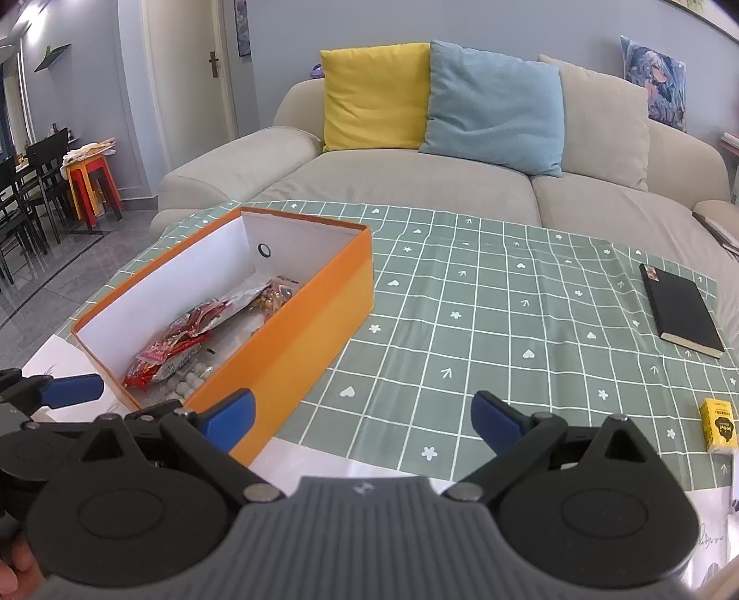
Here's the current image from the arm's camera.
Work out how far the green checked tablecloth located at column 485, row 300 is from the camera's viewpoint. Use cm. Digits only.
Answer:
45.6
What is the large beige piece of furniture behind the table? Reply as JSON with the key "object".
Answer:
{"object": "sofa"}
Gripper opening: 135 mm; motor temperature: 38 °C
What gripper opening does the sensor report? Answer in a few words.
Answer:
135 mm
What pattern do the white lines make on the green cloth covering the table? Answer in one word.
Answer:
Grid
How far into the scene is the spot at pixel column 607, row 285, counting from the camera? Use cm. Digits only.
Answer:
46.8
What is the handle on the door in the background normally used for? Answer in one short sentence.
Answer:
It is used to open and close the door.
